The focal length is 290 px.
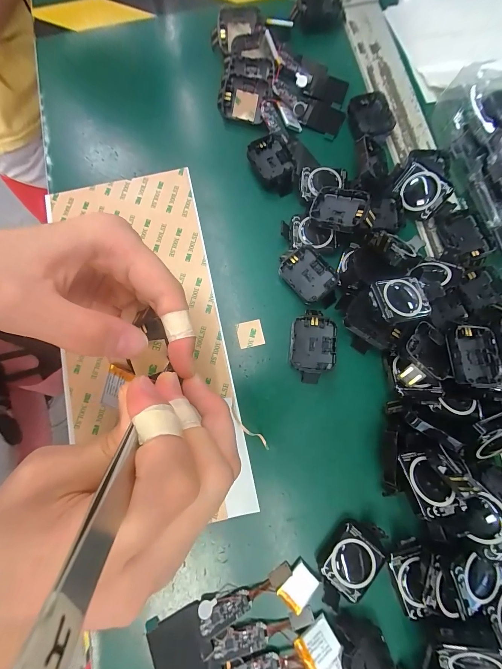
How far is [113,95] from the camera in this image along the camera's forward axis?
424 mm

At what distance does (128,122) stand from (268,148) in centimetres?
34.3

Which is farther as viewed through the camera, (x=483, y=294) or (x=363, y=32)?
(x=363, y=32)

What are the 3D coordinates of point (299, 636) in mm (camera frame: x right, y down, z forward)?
(31, 189, 180)

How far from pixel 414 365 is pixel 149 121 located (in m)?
0.50

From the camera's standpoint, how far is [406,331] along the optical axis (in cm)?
20.1

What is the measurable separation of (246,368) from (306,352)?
0.154 feet

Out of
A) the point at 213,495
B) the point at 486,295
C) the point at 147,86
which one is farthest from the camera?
the point at 147,86

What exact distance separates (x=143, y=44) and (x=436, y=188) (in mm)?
372

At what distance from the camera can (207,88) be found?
33.3 centimetres

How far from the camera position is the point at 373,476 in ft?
0.66

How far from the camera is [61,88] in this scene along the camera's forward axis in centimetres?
44.9

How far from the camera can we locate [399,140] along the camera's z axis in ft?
0.84

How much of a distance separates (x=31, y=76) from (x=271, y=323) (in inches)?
22.85

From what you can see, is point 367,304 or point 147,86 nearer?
point 367,304

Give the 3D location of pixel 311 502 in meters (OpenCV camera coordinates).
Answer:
(0.043, 0.120, 0.204)

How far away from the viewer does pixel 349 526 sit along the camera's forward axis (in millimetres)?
190

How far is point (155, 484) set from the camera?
8.1cm

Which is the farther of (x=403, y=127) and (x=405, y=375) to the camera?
(x=403, y=127)

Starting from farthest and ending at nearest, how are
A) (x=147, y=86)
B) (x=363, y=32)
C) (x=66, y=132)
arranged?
(x=66, y=132), (x=147, y=86), (x=363, y=32)

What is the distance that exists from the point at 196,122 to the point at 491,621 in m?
0.56

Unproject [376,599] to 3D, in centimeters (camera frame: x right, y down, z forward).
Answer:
(8.3, 17.5, 18.9)

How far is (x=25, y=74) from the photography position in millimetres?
449
